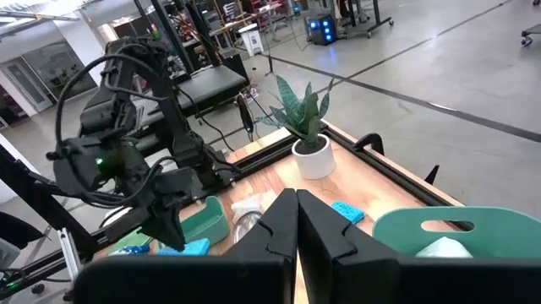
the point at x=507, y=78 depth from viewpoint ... 2.35m
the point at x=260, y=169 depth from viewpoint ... 0.80m
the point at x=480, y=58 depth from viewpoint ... 2.79m
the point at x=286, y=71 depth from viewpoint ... 4.70m
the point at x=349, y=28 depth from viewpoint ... 5.12m
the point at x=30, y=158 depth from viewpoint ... 3.93m
